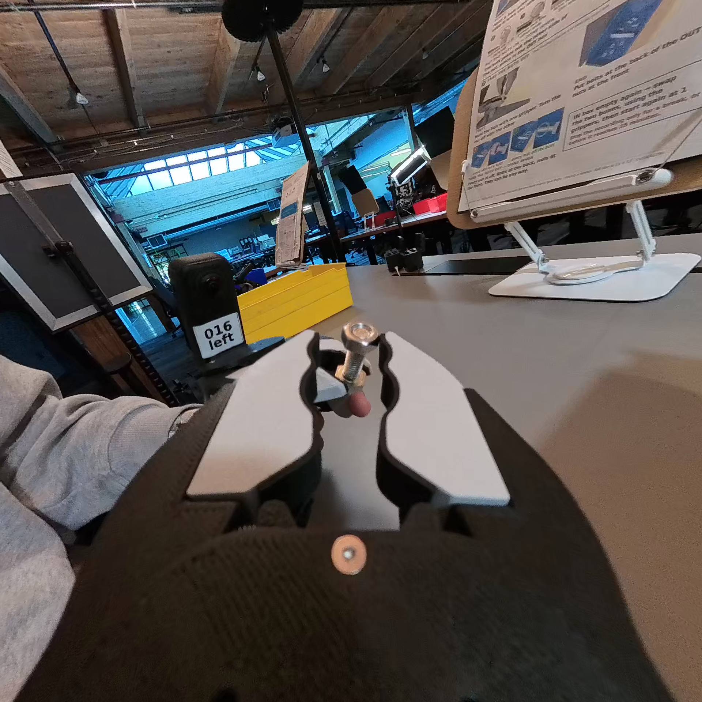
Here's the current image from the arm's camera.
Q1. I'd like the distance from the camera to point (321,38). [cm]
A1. 398.7 centimetres

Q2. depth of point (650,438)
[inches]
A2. 8.0 inches

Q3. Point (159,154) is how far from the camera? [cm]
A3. 499.0 centimetres

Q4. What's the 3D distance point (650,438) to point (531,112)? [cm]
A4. 40.9 centimetres

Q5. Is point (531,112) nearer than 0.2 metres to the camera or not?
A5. no

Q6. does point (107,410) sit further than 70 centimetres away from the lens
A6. no

